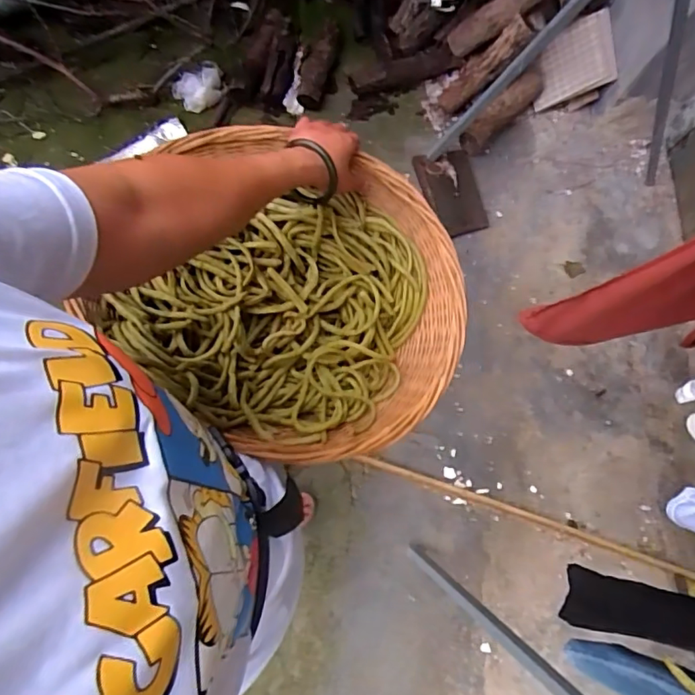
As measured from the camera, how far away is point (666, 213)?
5.606ft

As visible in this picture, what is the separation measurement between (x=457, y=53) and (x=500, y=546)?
1537 mm

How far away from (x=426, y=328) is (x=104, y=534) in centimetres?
48.0

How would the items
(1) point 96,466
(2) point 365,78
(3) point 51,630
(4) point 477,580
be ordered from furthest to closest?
(2) point 365,78, (4) point 477,580, (1) point 96,466, (3) point 51,630

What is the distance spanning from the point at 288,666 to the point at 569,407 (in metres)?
1.042

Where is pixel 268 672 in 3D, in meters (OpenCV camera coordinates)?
(-0.205, 0.837, 1.363)

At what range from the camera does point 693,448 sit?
1.479 m

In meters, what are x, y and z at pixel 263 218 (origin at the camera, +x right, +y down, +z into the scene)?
(-0.105, -0.162, 0.662)

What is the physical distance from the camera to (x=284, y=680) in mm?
1349

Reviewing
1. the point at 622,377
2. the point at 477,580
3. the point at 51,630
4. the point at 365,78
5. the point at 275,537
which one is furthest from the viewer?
the point at 365,78

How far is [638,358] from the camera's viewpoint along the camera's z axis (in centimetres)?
158.6

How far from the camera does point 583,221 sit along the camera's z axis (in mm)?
1718

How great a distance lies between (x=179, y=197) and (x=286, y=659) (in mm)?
1322

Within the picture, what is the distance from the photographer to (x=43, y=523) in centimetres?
21.8

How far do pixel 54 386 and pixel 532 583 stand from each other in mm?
1446

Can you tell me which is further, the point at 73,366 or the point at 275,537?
the point at 275,537

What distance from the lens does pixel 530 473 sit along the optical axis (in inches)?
58.45

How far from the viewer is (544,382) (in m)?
1.581

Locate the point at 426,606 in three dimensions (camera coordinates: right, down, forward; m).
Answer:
(0.210, 0.684, 1.397)

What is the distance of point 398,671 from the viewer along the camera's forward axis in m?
1.332

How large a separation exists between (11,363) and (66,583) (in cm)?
9.9

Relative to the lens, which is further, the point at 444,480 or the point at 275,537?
the point at 444,480
